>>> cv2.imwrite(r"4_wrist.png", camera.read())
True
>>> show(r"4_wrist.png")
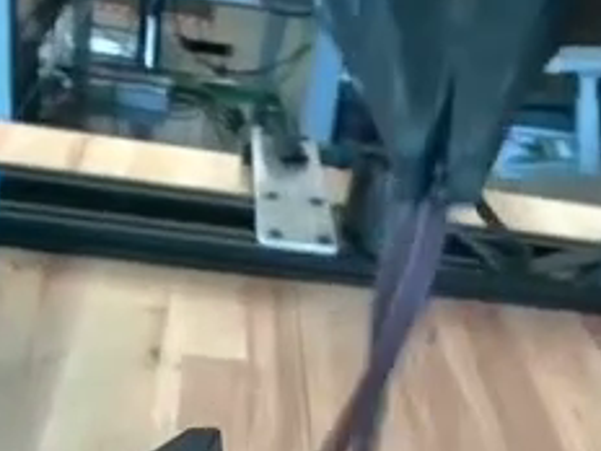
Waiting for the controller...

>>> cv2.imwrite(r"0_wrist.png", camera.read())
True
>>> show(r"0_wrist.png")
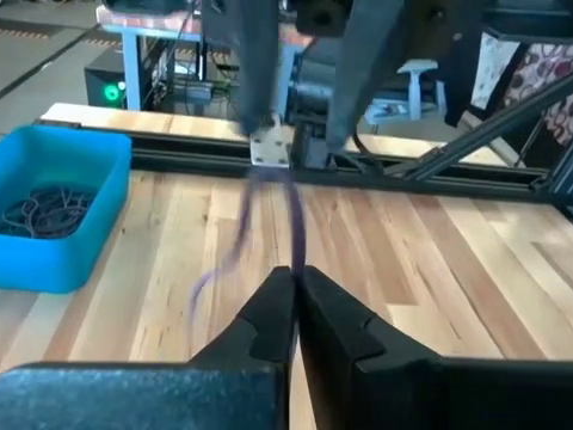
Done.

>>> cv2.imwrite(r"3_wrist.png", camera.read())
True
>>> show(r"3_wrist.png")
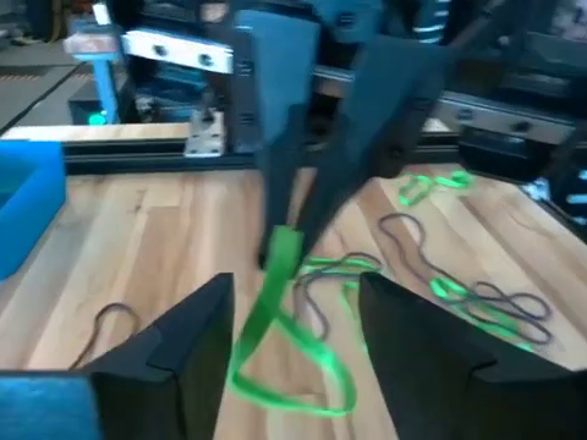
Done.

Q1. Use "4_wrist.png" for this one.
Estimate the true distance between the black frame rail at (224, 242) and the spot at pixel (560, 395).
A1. 219 millimetres

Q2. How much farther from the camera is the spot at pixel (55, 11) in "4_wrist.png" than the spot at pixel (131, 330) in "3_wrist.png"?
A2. 1853 millimetres

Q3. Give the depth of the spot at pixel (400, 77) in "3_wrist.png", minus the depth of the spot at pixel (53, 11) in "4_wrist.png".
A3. -2010 millimetres

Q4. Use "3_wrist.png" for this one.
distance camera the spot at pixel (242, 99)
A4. 144 millimetres

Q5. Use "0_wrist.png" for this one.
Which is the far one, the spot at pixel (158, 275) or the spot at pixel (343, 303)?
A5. the spot at pixel (158, 275)

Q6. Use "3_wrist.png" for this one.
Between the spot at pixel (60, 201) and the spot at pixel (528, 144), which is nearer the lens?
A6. the spot at pixel (528, 144)

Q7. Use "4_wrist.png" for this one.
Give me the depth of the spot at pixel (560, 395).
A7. 463 millimetres

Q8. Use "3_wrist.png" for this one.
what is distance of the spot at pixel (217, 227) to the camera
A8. 439 millimetres

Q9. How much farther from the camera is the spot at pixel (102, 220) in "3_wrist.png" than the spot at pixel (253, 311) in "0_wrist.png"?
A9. 364 millimetres

